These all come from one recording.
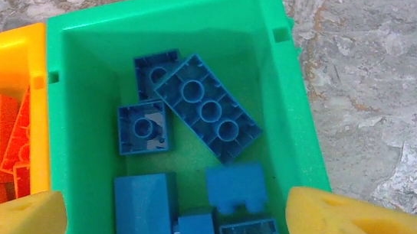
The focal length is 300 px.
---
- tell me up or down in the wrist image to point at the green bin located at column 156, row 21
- Up.
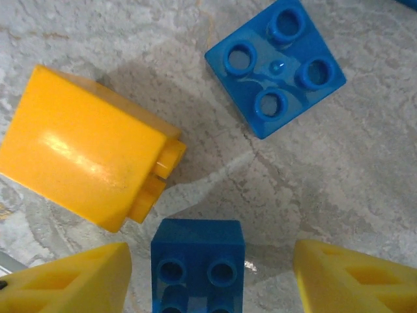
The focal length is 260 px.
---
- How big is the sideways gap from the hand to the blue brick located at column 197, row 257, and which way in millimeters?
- 5 millimetres to the left.
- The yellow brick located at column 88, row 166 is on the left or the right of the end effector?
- Left.
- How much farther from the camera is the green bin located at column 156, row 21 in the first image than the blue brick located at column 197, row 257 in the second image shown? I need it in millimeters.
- 75 millimetres.
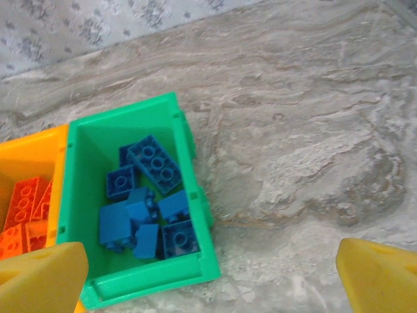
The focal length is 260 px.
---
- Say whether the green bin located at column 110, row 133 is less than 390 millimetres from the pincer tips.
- Yes.
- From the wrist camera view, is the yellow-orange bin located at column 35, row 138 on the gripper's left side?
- Yes.
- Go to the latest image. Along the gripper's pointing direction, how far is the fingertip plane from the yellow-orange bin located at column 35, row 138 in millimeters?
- 186 millimetres.
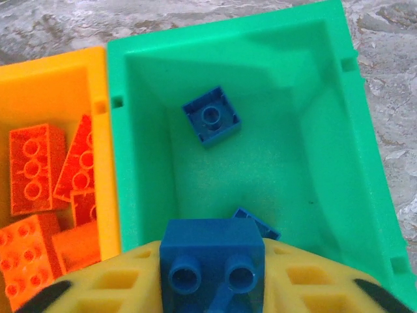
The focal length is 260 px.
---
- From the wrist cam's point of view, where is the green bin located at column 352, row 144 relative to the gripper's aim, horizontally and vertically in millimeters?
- 64 millimetres to the right; 28 millimetres up.
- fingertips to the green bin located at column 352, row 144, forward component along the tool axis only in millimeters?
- 36 millimetres.
